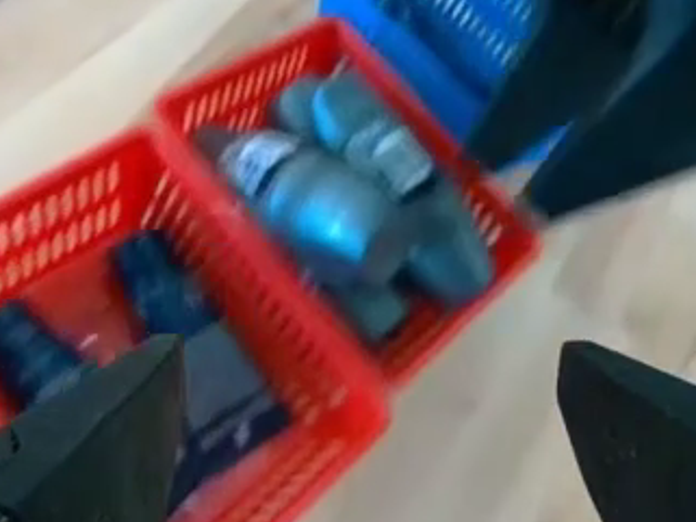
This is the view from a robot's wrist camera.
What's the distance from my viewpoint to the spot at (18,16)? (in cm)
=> The spot at (18,16) sits about 39.2 cm away.
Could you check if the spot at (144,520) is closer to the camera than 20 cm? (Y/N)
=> Y
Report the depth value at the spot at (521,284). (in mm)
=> Roughly 448 mm.
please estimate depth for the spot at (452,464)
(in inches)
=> I'd estimate 15.2 in.
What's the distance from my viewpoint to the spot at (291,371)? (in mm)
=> Around 324 mm.
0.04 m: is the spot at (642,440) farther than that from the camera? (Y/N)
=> Y
